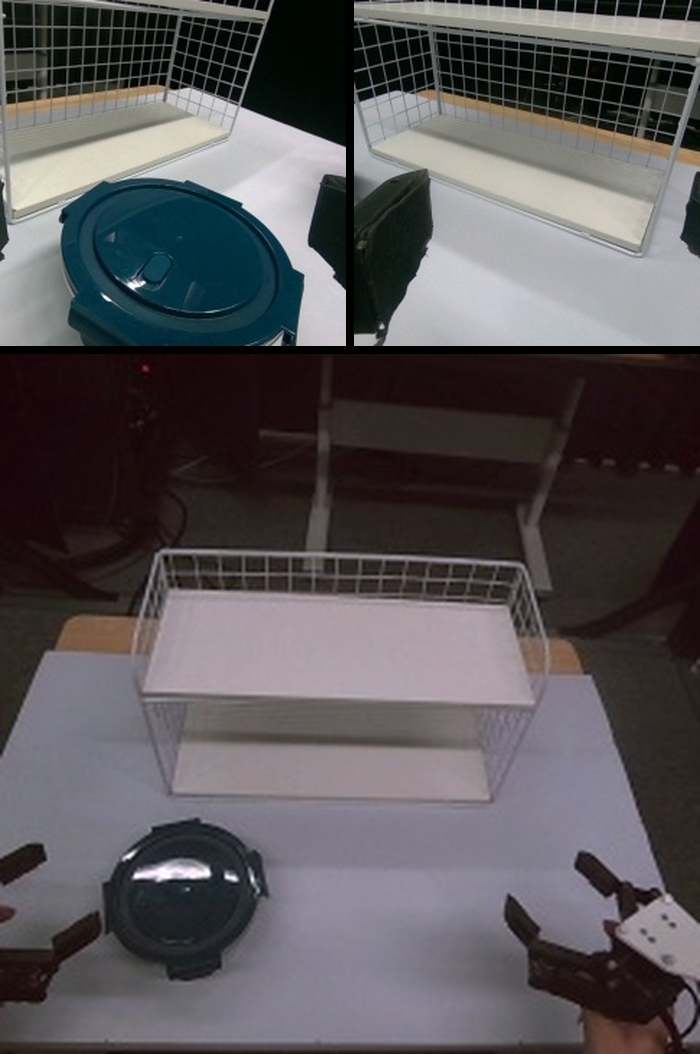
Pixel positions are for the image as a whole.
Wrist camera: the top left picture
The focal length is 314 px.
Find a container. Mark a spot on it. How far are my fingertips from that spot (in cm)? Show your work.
Where the fingertips would meet: pixel (155, 193), depth ~ 11.4 cm
Container: pixel (175, 263), depth ~ 18.4 cm
Ahead = object depth - fingertip depth = 18.4 - 11.4 = 7.0 cm
Right of the fingertips ~ 1.8 cm
Down from the fingertips ~ 4.5 cm
Straight-line distance = sqrt(ahead**2 + right**2 + down**2) = sqrt(7.0**2 + 1.8**2 + 4.5**2) = 8.5 cm
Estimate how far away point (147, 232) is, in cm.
20.3
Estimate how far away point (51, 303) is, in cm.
22.7
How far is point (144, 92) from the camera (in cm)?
71.4
